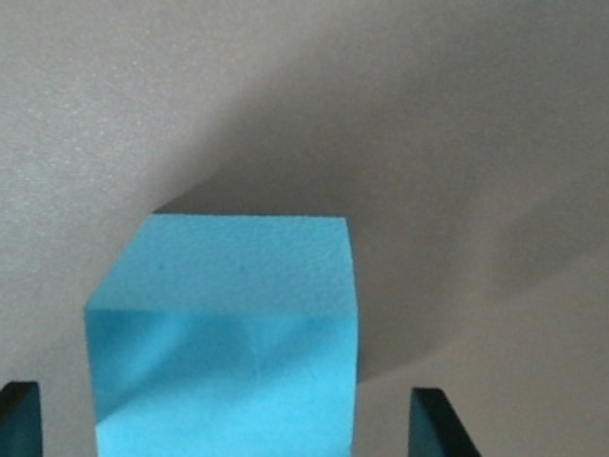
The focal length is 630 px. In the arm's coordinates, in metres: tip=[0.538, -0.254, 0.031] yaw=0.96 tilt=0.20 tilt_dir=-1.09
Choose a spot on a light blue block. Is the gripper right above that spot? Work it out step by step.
Light blue block: pixel (229, 394)
Where the gripper would land: (226, 419)
Error right in the image ≈ 0.005 m
Error up in the image ≈ 0.021 m
Image right, in the arm's axes = (cos(yaw), sin(yaw)) = (cos(0.96), sin(0.96)) = (0.574, 0.819)
Image up, in the arm's axes = (-sin(yaw), cos(yaw)) = (-0.819, 0.574)
Move = error right × image right + error up × image up = 0.005 × (0.574, 0.819) + 0.021 × (-0.819, 0.574) = (-0.014, 0.016) m
Target = tip + move = (0.538, -0.254) + (-0.014, 0.016) = (0.524, -0.238) m
Length of the move = √((-0.014)² + 0.016²) = 0.021 m
Lined up (within 0.02 m)? 0.021 ≥ 0.02, so no
